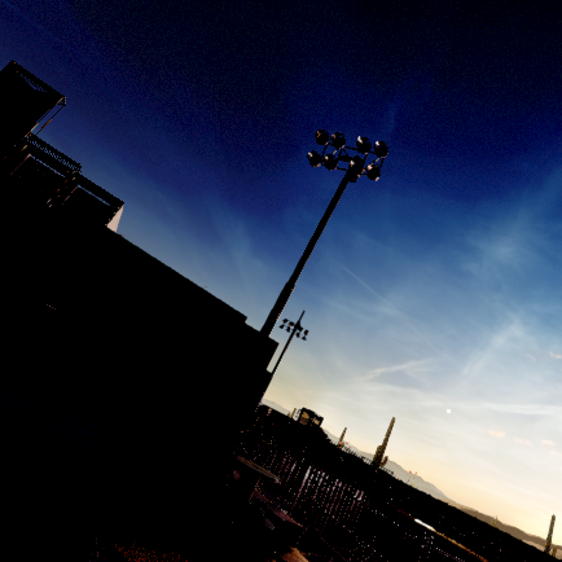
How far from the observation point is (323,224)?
14333 millimetres

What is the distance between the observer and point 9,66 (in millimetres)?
32314

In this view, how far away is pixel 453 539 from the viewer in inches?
1319

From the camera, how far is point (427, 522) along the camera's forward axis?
36.3 metres

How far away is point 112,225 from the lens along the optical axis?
131 ft

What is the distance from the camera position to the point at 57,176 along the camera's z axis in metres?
38.3

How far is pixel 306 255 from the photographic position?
1396cm

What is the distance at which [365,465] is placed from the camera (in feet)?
128
